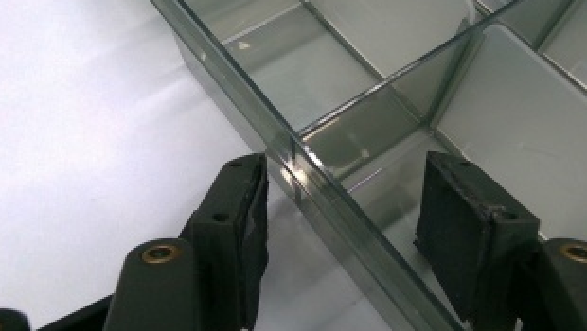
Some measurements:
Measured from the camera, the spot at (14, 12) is 5.9 in away.
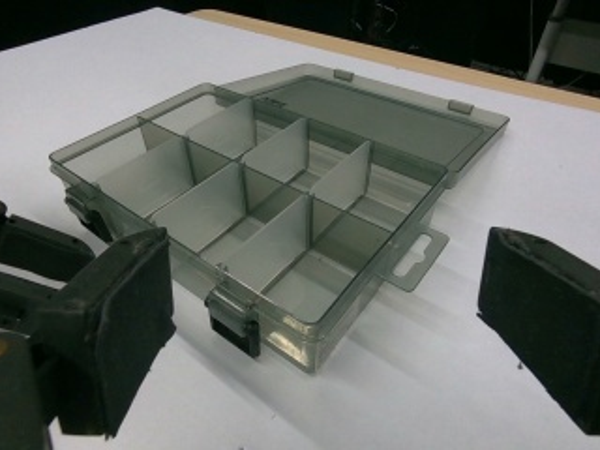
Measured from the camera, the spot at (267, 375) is 7.1 in away.
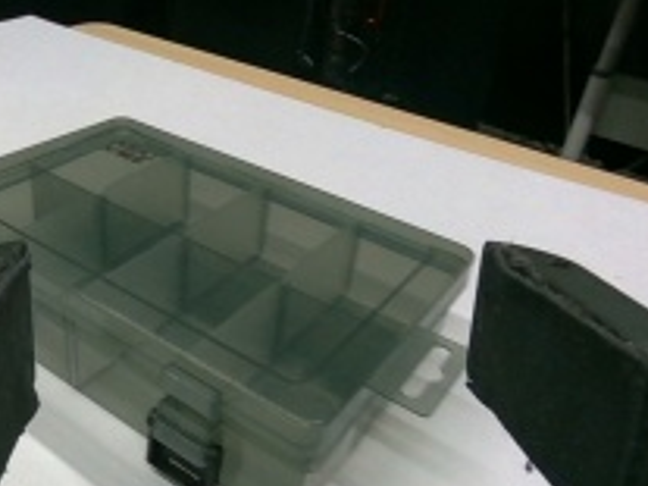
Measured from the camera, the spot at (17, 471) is 8.3 in away.
